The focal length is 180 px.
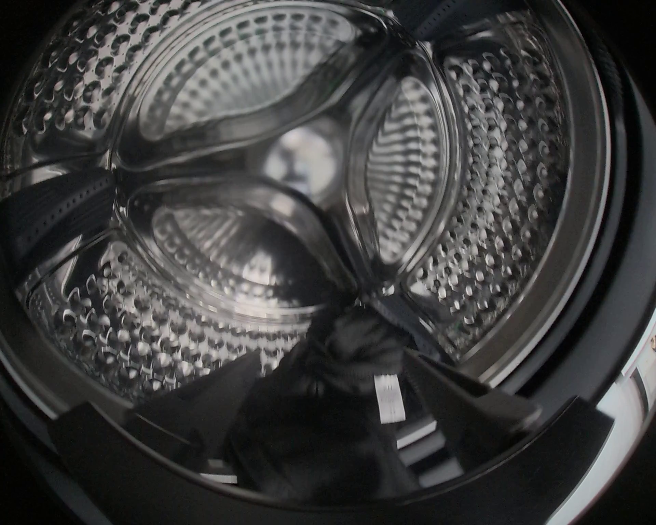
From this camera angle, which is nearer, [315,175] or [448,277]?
[315,175]

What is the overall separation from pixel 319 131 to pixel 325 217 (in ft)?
0.320

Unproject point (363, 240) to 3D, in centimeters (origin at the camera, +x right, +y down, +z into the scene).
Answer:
(5.2, -3.2, 25.3)

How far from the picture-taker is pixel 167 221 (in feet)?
0.578

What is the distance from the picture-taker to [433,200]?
0.264 m

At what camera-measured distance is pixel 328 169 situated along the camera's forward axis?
18.3cm

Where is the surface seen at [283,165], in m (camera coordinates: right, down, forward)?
(-0.047, -0.103, 0.172)

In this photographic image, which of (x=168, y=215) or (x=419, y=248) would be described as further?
(x=419, y=248)

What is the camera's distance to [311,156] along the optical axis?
17.2 cm

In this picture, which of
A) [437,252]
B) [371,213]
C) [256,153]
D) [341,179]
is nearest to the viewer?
[256,153]

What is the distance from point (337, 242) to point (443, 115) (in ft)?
0.765

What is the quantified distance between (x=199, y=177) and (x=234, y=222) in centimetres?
6.8

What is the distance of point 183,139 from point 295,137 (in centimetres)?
12.8

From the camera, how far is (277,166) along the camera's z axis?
171 mm

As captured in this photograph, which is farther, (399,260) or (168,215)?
(399,260)

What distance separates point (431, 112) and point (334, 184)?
19.7cm

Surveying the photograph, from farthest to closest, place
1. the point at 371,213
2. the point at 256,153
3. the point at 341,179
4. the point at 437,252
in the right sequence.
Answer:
the point at 437,252, the point at 371,213, the point at 341,179, the point at 256,153

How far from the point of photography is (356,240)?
24.7 centimetres

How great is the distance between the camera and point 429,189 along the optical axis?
0.254 metres

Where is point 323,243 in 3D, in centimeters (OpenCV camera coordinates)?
(-0.6, -2.5, 23.7)

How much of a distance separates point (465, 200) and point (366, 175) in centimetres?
18.0

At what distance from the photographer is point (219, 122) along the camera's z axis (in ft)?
0.452

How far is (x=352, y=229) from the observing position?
0.233 m
